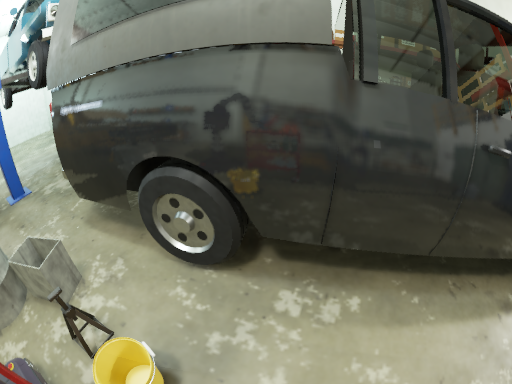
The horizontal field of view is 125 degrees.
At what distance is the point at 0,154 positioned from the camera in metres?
1.891

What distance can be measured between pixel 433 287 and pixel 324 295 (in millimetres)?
821

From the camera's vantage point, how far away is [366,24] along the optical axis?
0.703m

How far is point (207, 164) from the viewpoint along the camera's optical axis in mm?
1059

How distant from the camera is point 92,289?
123.7cm

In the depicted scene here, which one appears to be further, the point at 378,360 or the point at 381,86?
the point at 378,360

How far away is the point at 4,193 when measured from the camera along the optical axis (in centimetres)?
245.1

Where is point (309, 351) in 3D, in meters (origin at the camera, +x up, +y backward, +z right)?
(-0.804, -0.969, 0.270)

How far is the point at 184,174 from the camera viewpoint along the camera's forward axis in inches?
45.70

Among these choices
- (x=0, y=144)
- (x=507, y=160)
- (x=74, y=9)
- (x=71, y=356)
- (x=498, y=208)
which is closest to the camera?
(x=507, y=160)

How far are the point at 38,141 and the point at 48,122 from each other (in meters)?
2.903

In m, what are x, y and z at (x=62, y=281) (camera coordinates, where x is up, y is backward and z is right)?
(-0.589, -1.089, -1.274)

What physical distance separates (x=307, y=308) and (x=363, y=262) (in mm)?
574

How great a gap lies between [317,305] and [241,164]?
0.911 meters

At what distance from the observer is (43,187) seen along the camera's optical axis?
259.6cm

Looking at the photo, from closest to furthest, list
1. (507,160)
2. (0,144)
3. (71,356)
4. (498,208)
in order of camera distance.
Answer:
(507,160) < (498,208) < (71,356) < (0,144)

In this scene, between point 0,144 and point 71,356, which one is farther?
point 0,144

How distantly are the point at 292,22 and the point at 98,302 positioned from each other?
183.4 cm

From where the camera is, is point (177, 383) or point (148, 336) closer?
point (177, 383)

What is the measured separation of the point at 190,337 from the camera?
104.1 cm

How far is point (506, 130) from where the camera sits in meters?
0.612

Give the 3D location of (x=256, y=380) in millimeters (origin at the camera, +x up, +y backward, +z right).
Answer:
(-878, -844, 2)

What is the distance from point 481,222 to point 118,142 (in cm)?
201.3
